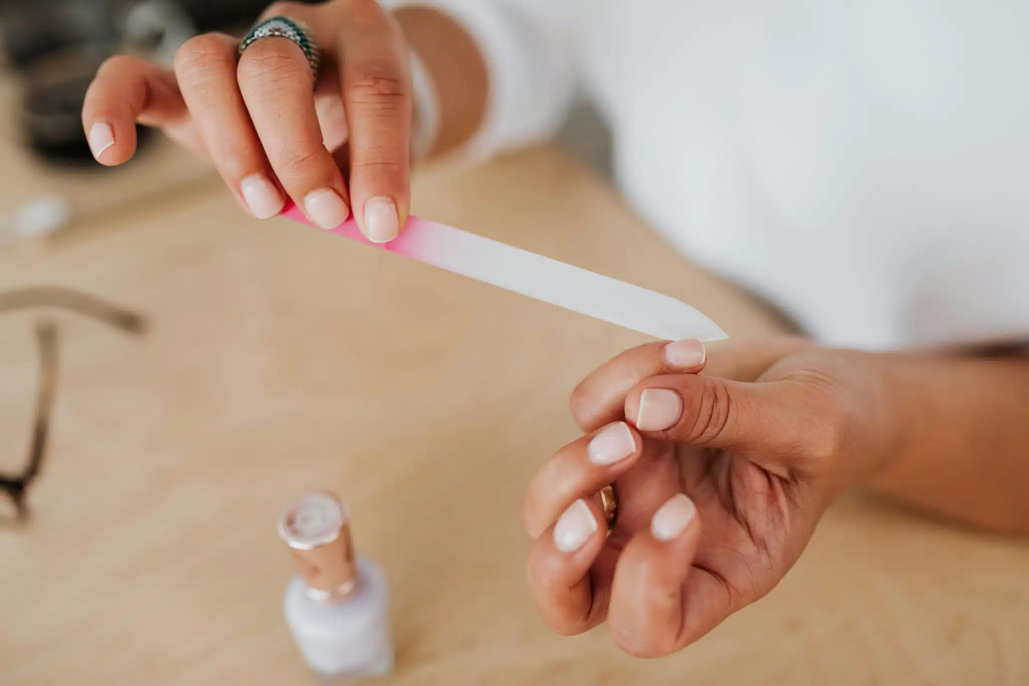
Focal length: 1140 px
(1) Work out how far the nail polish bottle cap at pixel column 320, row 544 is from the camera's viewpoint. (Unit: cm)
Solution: 30.3 cm
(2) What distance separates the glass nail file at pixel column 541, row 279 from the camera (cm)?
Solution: 29.5 cm
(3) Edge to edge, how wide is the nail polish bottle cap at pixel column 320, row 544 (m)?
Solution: 0.016 m
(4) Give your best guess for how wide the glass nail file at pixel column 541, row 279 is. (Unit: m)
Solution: 0.011 m
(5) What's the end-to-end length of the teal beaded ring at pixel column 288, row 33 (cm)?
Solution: 2.2 cm
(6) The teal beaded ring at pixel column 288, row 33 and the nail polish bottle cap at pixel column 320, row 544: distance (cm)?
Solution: 14.7 cm
